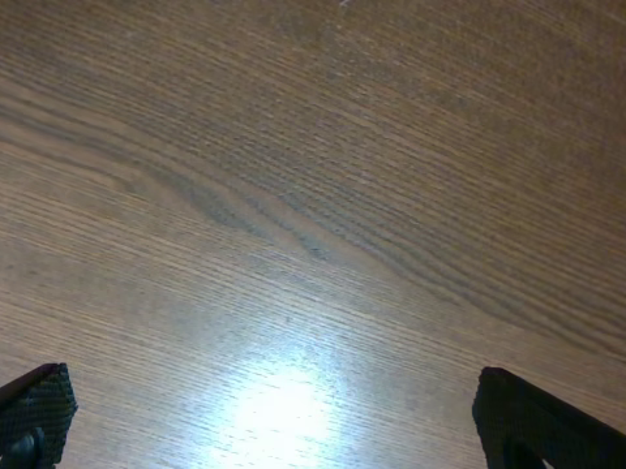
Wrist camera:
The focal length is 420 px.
Is the distance from the camera to point <8, 78> greater than the distance to point <76, 301>?
=> No.
Estimate how far from the lens point <380, 414> is. (Unit: m)
=> 0.241 m.
Estimate depth: point <141, 431>. (Unit: m)
=> 0.219 m.
What's the depth to point <76, 321>? (Unit: m)
=> 0.197 m.
Give me the depth of point <170, 162>. (Unit: m)
=> 0.187 m.
Is point <78, 401> at less than 0.33 m from the camera?
=> Yes.
